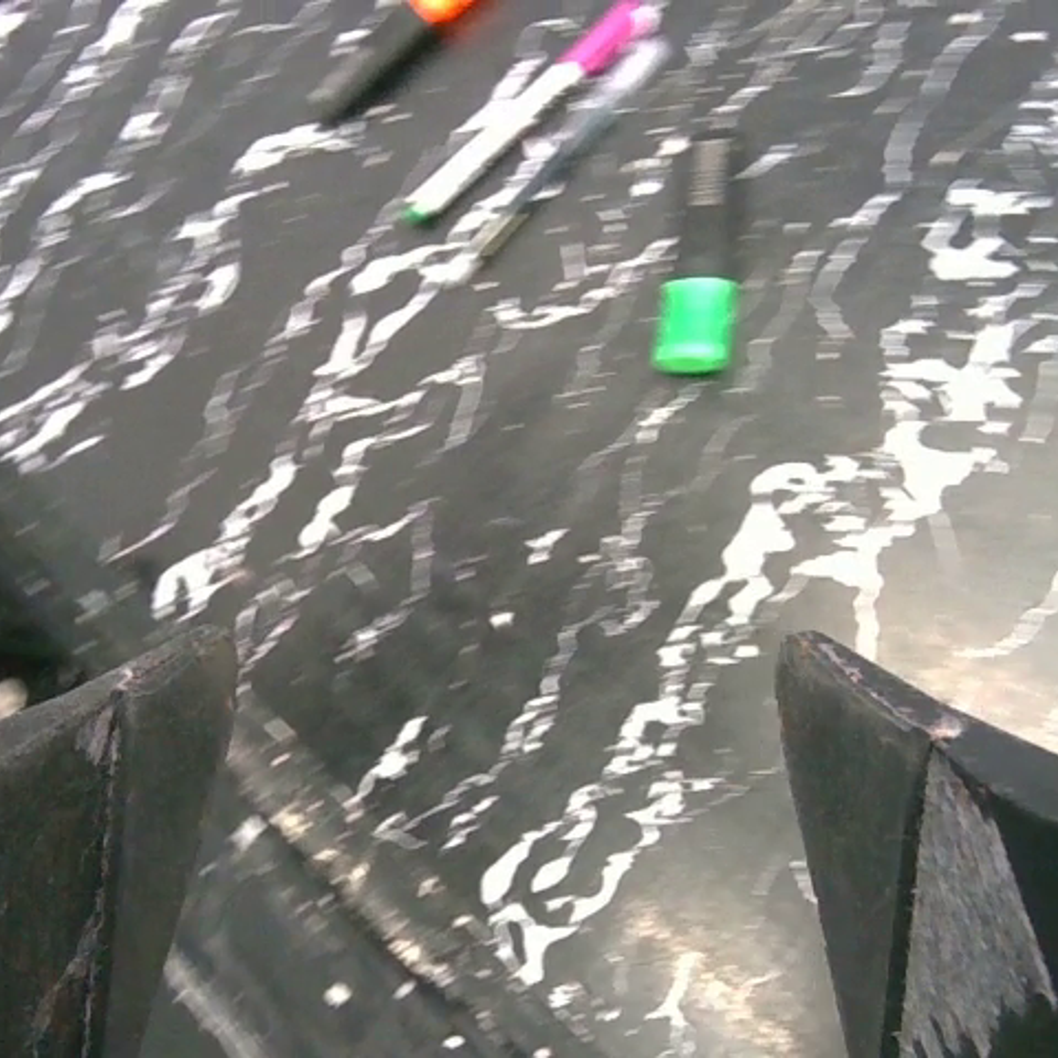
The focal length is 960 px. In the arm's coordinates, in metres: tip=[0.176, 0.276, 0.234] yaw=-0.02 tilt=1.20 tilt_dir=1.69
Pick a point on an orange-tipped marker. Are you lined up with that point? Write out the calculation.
Orange-tipped marker: pixel (384, 54)
Going straight down, the gripper lands at: (722, 757)
Error right in the picture ≈ -0.139 m
Error up in the picture ≈ 0.336 m
Picture right, in the arm's axes = (cos(yaw), sin(yaw)) = (cos(-0.02), sin(-0.02)) = (1.000, -0.020)
Picture up, in the arm's axes = (-sin(yaw), cos(yaw)) = (0.020, 1.000)
Move = error right × picture right + error up × picture up = -0.139 × (1.000, -0.020) + 0.336 × (0.020, 1.000) = (-0.132, 0.339) m
Goal = tip + move = (0.176, 0.276) + (-0.132, 0.339) = (0.044, 0.615) m
Length of the move = √((-0.132)² + 0.339²) = 0.364 m
Lined up (within 0.02 m)? 0.364 ≥ 0.02, so no
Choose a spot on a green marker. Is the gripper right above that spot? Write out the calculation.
Green marker: pixel (697, 325)
Going straight down, the gripper lands at: (722, 757)
Error right in the picture ≈ 0.004 m
Error up in the picture ≈ 0.163 m
Picture right, in the arm's axes = (cos(yaw), sin(yaw)) = (cos(-0.02), sin(-0.02)) = (1.000, -0.020)
Picture up, in the arm's axes = (-sin(yaw), cos(yaw)) = (0.020, 1.000)
Move = error right × picture right + error up × picture up = 0.004 × (1.000, -0.020) + 0.163 × (0.020, 1.000) = (0.007, 0.163) m
Goal = tip + move = (0.176, 0.276) + (0.007, 0.163) = (0.183, 0.439) m
Length of the move = √(0.007² + 0.163²) = 0.163 m
Lined up (within 0.02 m)? 0.163 ≥ 0.02, so no
